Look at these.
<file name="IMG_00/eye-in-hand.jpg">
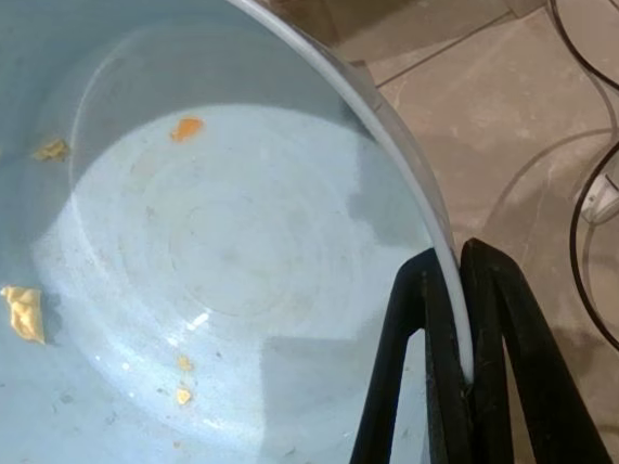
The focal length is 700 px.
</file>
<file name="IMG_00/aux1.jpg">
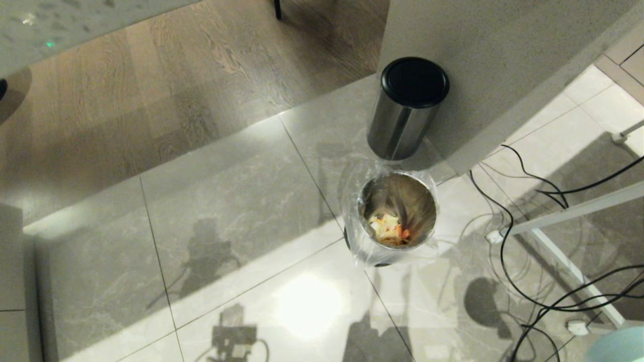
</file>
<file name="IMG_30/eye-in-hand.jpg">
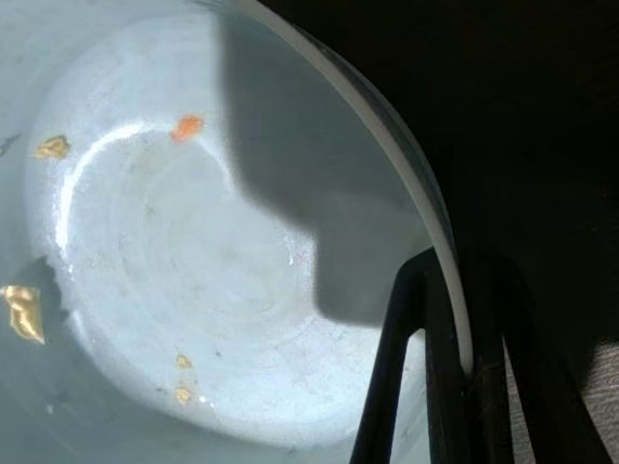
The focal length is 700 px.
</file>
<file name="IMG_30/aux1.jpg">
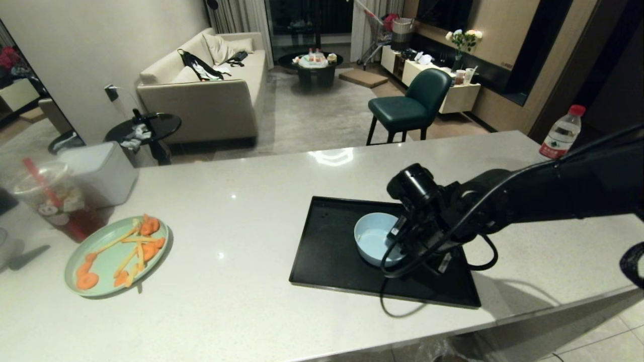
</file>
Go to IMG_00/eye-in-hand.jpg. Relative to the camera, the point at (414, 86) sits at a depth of 80 cm.
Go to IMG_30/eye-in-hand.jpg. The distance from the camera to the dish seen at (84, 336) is 19 cm.
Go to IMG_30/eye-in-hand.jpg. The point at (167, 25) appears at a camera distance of 15 cm.
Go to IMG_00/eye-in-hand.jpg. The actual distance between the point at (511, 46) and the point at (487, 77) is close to 5 cm.
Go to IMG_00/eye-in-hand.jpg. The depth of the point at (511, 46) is 80 cm.
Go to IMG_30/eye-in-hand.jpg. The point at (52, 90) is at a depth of 16 cm.
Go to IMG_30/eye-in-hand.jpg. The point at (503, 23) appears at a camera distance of 14 cm.
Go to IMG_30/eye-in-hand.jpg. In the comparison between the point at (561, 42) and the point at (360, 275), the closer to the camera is the point at (561, 42).
